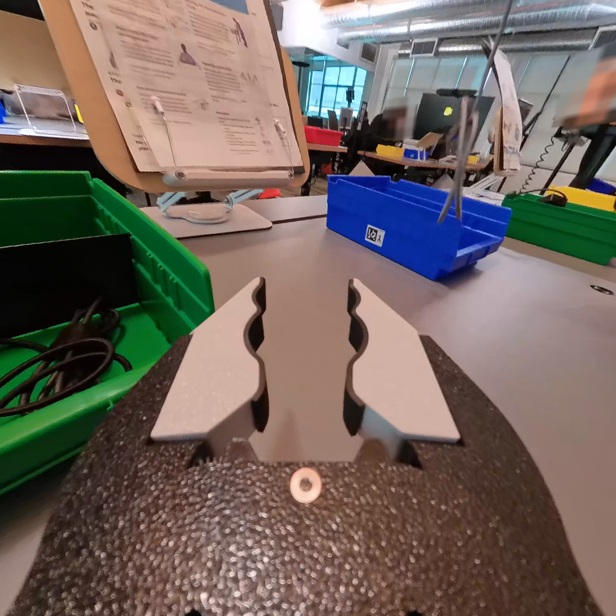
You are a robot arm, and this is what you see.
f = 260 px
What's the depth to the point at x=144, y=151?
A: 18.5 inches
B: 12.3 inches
B
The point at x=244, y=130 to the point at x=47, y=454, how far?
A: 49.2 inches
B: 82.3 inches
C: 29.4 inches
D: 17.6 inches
D
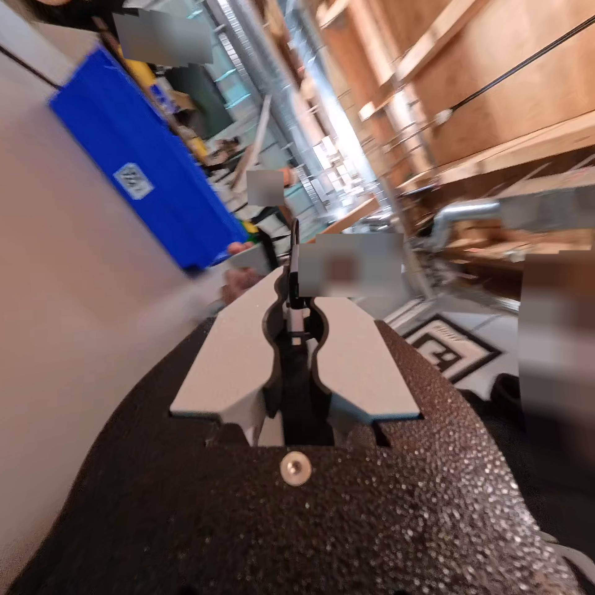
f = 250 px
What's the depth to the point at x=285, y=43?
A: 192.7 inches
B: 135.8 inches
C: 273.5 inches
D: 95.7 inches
A
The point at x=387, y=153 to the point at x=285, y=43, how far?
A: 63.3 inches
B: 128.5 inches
B
